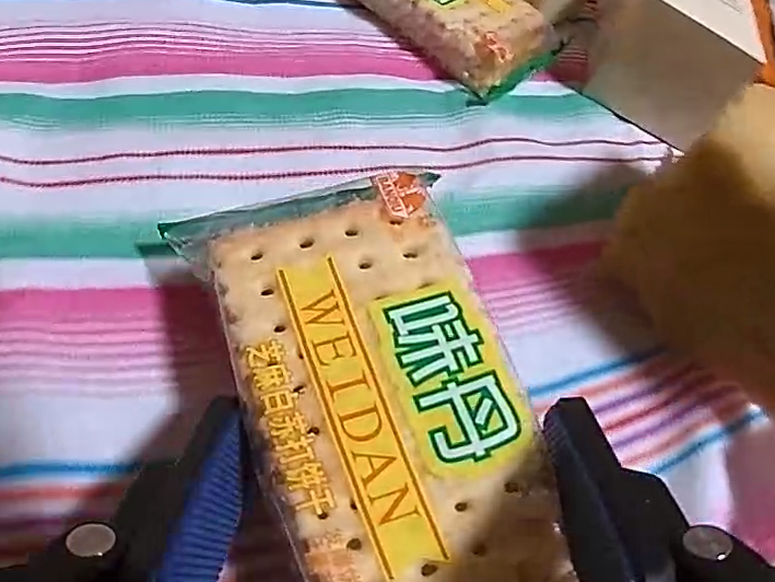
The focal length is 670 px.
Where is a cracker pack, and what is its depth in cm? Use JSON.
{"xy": [408, 481], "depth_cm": 10.3}
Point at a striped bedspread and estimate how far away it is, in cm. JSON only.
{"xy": [104, 57], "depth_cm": 17.6}
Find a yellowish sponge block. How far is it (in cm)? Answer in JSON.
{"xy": [766, 259], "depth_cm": 13.8}
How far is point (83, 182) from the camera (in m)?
0.150
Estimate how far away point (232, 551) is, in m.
0.114
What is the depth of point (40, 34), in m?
0.172
